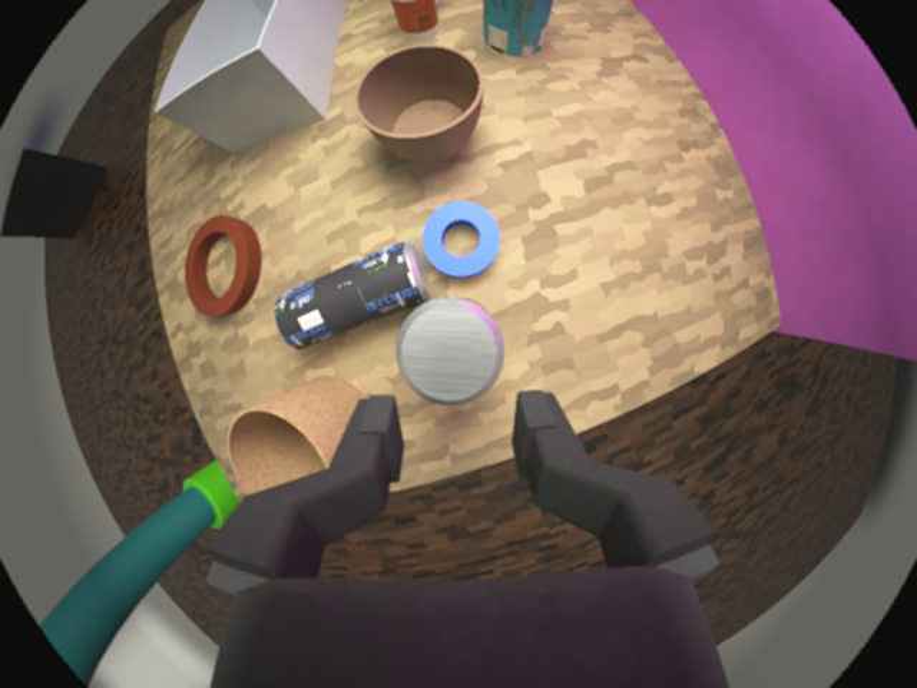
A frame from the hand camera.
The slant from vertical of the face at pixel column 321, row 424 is 1°.
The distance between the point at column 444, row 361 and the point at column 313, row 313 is 14 centimetres.
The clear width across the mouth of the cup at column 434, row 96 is 9 centimetres.
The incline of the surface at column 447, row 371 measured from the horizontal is 0°.
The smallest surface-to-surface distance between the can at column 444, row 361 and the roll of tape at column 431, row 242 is 2 centimetres.
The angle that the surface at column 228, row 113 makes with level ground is 90°.
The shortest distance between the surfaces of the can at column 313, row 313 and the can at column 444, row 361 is 1 centimetre.
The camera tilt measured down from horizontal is 81°.
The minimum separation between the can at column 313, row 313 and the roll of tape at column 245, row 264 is 6 centimetres.
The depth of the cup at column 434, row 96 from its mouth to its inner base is 7 centimetres.
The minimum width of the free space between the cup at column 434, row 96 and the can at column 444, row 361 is 12 centimetres.
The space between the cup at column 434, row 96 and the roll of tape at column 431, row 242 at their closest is 4 centimetres.
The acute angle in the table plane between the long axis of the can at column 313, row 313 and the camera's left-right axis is 19°.
